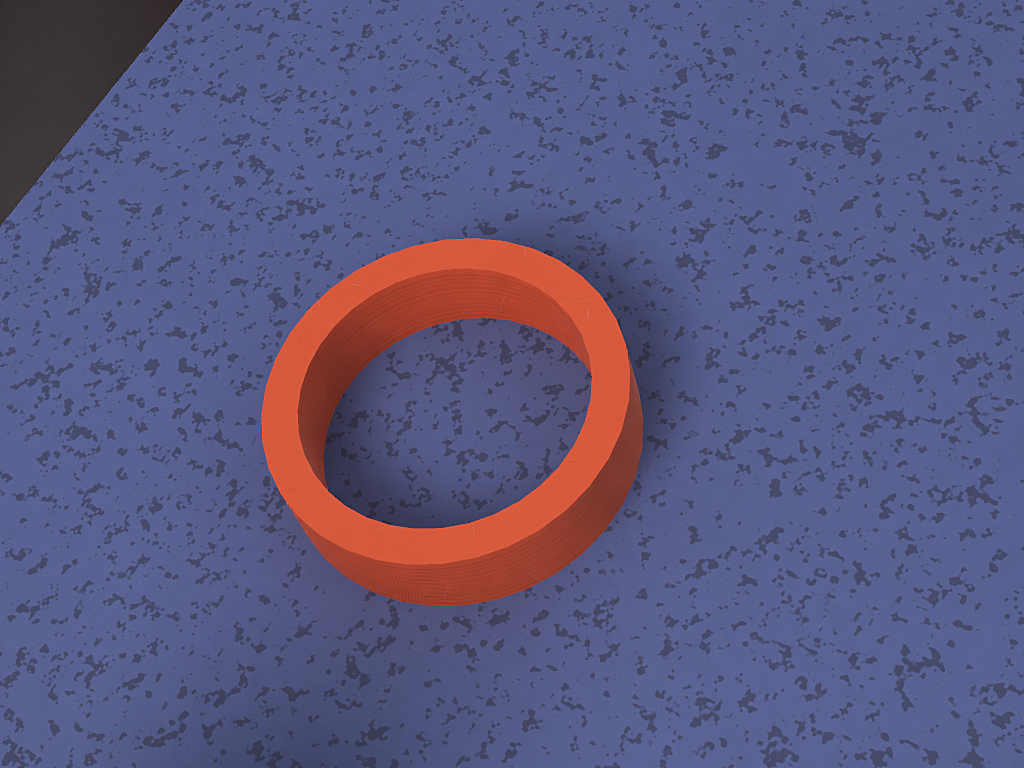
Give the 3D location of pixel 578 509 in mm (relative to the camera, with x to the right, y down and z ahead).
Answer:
(16, 30, 467)

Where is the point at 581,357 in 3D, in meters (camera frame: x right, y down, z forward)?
(0.018, -0.007, 0.510)

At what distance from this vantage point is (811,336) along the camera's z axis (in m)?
0.50

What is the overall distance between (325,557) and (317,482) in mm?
24

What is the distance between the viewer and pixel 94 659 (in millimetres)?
495

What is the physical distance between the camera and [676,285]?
0.52 m

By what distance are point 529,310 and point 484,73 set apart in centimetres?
9.3

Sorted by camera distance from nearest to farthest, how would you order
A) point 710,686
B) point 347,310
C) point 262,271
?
1. point 710,686
2. point 347,310
3. point 262,271

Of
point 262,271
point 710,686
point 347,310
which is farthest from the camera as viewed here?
point 262,271

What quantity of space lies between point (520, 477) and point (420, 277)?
0.195ft

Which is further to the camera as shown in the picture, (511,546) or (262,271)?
(262,271)

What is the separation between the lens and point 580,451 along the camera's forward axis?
47.0 centimetres

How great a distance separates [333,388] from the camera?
0.52m

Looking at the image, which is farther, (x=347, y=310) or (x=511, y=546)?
(x=347, y=310)

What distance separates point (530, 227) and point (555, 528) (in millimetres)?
107

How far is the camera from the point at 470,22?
0.58 m

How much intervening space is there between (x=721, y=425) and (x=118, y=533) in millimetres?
162

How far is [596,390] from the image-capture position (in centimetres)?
47.8

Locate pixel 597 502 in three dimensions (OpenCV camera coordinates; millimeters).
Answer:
(21, 29, 473)

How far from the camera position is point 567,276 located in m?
0.50

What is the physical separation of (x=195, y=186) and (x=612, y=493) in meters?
0.17

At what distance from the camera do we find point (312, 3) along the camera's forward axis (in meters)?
0.60
